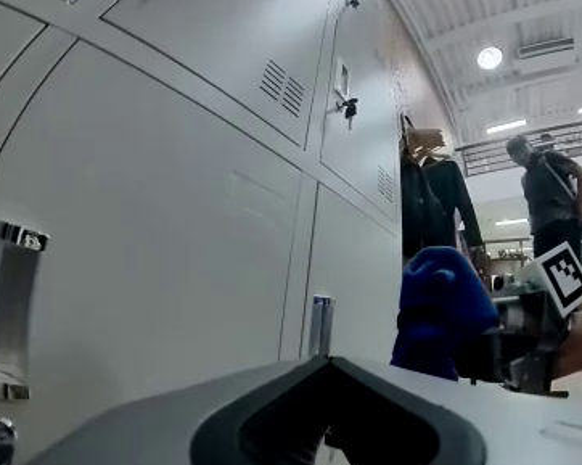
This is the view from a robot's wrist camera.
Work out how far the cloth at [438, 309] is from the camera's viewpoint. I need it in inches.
6.9 in.
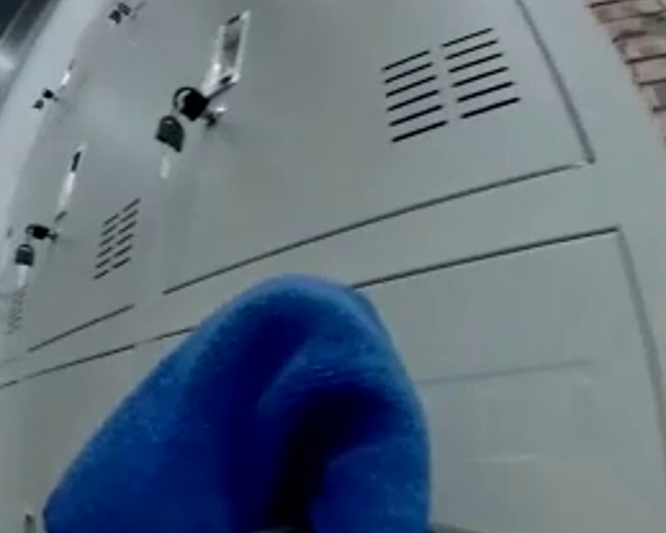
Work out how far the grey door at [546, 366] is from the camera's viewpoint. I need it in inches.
4.8 in.
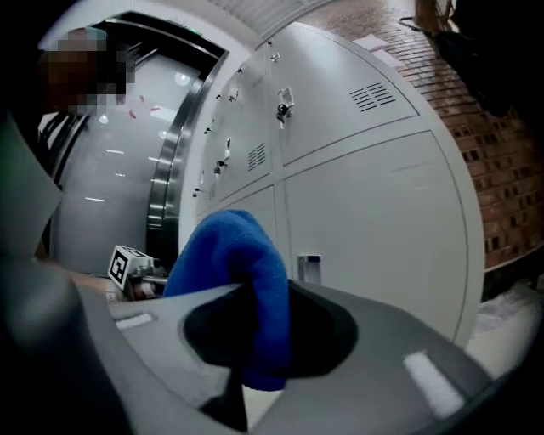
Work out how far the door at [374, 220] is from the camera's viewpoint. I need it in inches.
5.8 in.
